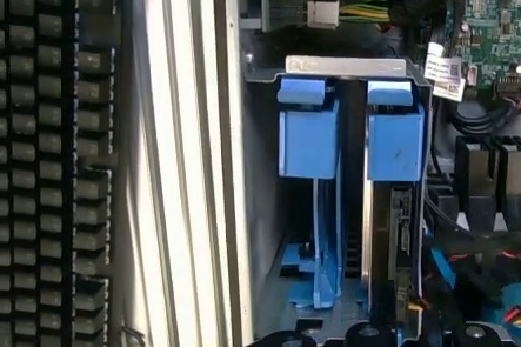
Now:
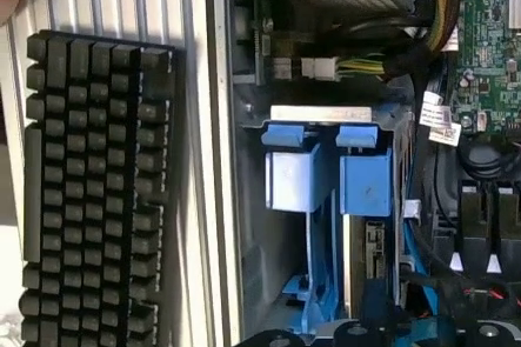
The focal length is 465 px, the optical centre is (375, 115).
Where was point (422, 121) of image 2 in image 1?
[427, 75]
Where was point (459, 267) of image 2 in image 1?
[465, 227]
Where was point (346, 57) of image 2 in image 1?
[345, 1]
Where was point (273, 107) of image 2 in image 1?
[288, 58]
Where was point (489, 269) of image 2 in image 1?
[496, 228]
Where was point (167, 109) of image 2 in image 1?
[112, 59]
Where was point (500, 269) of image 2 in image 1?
[506, 227]
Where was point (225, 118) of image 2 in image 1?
[234, 70]
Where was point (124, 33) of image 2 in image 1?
out of view
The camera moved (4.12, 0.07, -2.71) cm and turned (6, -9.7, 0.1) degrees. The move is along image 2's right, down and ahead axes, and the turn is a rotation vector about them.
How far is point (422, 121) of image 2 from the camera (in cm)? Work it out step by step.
Match in image 1: (427, 75)
Lens distortion: small
Corrected for the turn = (427, 75) rotated by (-6, 9.7, -0.1) degrees = (509, 123)
Parallax in x = 509 − 422 = 87 px
Pixels from centre = 509 − 375 = 134 px
Depth = (focal length × move right − pixels from centre × move ahead) / parallax = (465 × 4.12 − 134 × (-2.71)) / 87 = (1915.8 − (-363.14)) / 87 = 2278.94 / 87 = 26.2 cm
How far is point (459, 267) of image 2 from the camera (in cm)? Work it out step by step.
Match in image 1: (465, 227)
Lens distortion: small
Corrected for the turn = (465, 227) rotated by (-6, 9.7, -0.1) degrees = (555, 287)
Parallax in x = 555 − 459 = 96 px
Pixels from centre = 555 − 375 = 180 px
Depth = (focal length × move right − pixels from centre × move ahead) / parallax = (465 × 4.12 − 180 × (-2.71)) / 96 = (1915.8 − (-487.8)) / 96 = 2403.6 / 96 = 25.0 cm
